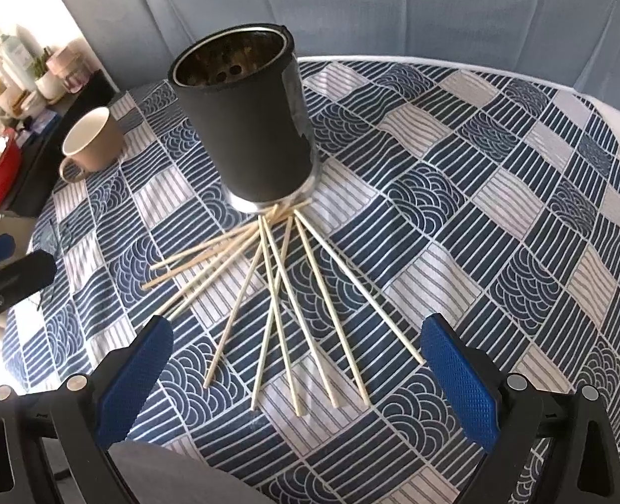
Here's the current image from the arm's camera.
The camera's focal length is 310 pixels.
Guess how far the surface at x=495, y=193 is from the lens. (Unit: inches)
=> Approximately 12.0 in
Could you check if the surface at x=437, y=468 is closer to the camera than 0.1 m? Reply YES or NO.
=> NO
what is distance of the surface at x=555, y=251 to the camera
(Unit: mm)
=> Approximately 265 mm
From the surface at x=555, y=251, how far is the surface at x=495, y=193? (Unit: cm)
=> Approximately 10.0 cm
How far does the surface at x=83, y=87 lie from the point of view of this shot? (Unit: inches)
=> Approximately 17.1 in
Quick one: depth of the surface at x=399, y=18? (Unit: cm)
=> Approximately 34.4 cm
